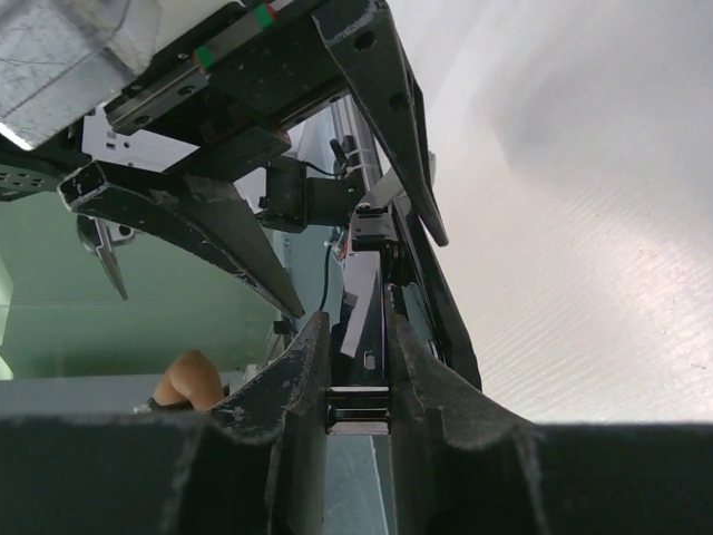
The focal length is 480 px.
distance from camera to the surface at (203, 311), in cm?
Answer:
209.1 cm
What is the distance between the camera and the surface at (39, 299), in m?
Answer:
1.930 m
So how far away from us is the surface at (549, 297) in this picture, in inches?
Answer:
12.2 in
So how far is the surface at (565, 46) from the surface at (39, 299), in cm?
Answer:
216.7 cm
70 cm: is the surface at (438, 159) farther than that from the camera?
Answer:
No
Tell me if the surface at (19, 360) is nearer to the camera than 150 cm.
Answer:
No
